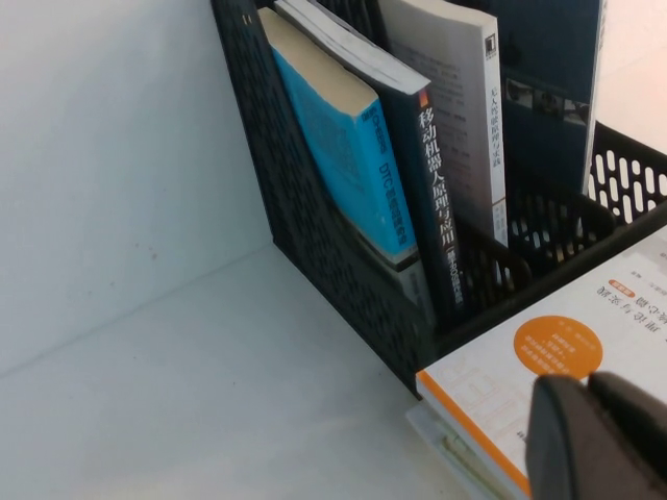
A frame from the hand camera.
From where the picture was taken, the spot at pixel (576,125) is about 45.9 cm away.
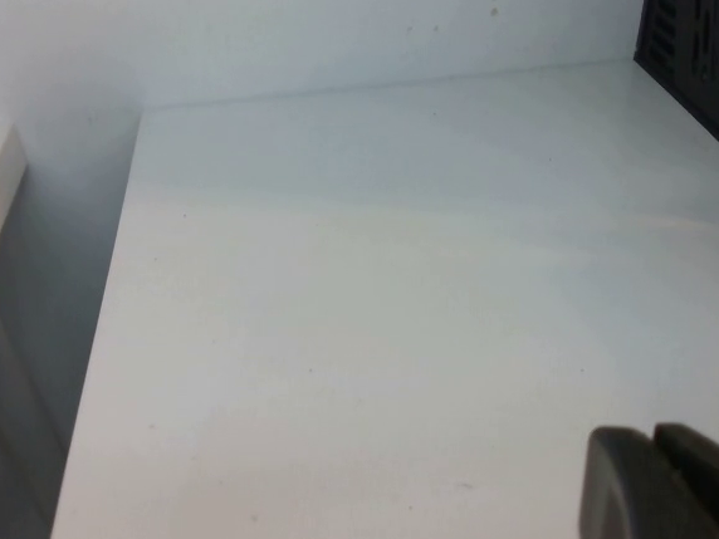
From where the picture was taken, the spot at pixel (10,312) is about 67.0 cm away.
